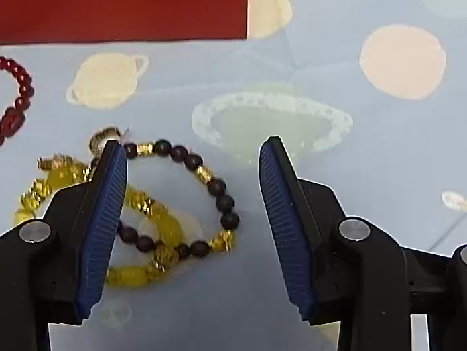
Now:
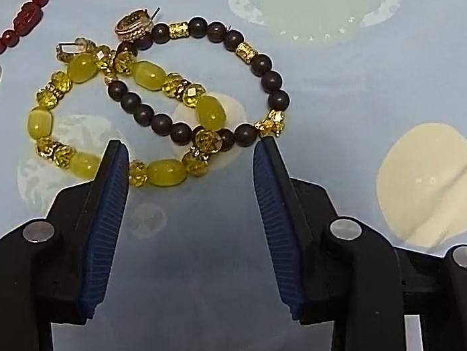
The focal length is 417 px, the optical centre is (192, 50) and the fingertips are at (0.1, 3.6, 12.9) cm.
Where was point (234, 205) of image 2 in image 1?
[191, 304]
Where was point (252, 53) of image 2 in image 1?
[209, 176]
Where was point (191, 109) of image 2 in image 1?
[153, 224]
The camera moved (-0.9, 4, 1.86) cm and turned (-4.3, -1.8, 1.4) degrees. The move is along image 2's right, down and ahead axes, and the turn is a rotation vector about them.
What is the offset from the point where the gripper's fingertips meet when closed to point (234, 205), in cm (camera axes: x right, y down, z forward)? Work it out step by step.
In image 1: (191, 304)
Lens distortion: too large to triangulate
Estimated depth ≈ 13.7 cm
Right of the camera ≈ 1.5 cm
Down from the camera ≈ 5.4 cm
Offset = (right, down, depth) - fingertips = (1.5, 5.4, 13.7) - (0.1, 3.6, 12.9) = (1.4, 1.8, 0.8) cm
If I closed now, would that point be between the fingertips? no
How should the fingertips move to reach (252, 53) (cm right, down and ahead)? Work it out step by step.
In image 1: (209, 176)
Lens distortion: small
Corrected for the turn = (209, 176) rotated by (4.3, 1.8, -1.4) degrees = (224, 142)
Disparity in y = 142 - 53 = 89 px
Pixels from centre = 142 - 50 = 92 px
Depth = (focal length · move down - pixels from centre · move ahead) / disparity = (417 · 4 - 92 · 1.86) / 89 = (1668 - 171.12) / 89 = 1496.88 / 89 = 16.8 cm
Right of the camera = (x - centre x) · depth / focal length = (252 - 192) · 16.8 / 417 = 2.4 cm
Down from the camera = (y - centre y) · depth / focal length = (53 - 50) · 16.8 / 417 = 0.1 cm
Offset = (right, down, depth) - fingertips = (2.4, 0.1, 16.8) - (0.1, 3.6, 12.9) = (2.3, -3.5, 3.9) cm
If I closed now, would that point be between the fingertips? no
